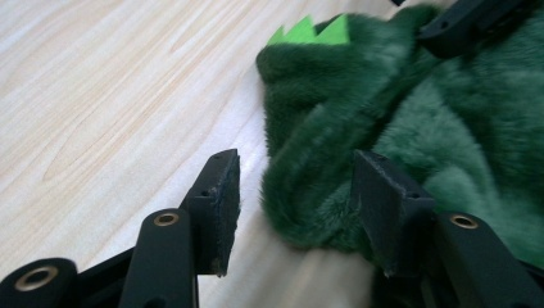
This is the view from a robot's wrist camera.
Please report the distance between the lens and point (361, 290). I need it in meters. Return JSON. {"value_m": 0.119}
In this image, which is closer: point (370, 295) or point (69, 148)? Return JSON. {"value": "point (370, 295)"}
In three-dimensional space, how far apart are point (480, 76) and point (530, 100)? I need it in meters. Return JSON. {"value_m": 0.020}
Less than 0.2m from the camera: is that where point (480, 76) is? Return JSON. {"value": true}
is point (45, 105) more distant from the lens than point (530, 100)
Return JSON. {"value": true}
